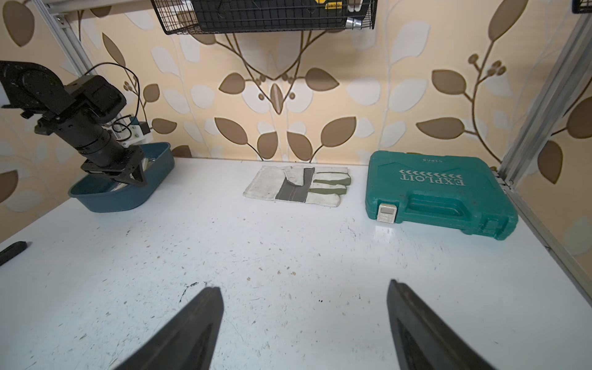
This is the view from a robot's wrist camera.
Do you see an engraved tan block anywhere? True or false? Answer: False.
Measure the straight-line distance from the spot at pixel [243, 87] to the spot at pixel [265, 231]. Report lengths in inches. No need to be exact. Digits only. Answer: 14
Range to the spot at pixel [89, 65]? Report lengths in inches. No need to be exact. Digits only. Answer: 25
